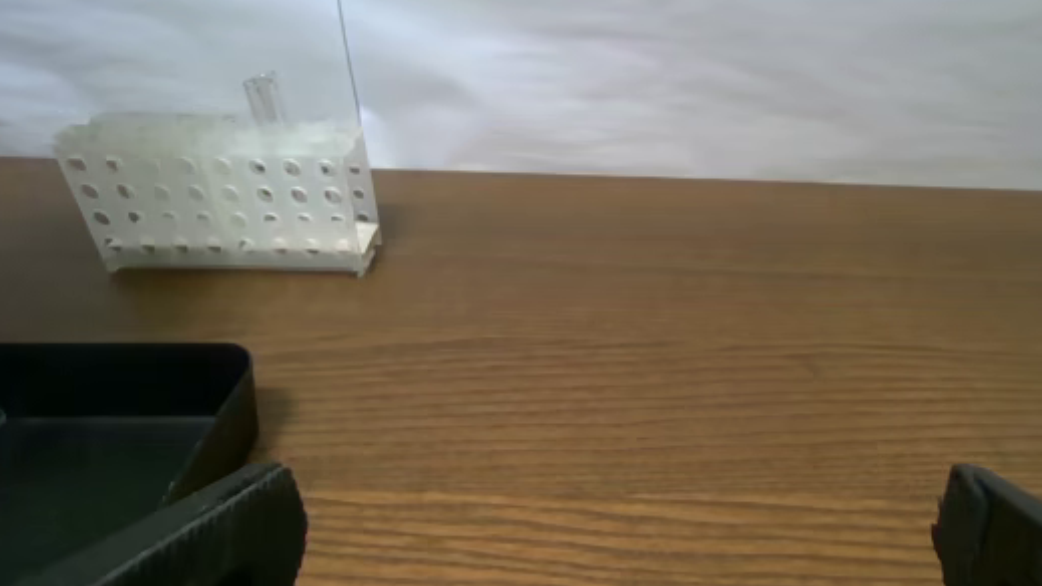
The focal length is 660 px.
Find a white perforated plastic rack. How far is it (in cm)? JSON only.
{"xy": [207, 191], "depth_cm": 43.2}
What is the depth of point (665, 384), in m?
0.378
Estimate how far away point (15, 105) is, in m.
0.583
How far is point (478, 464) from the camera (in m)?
0.322
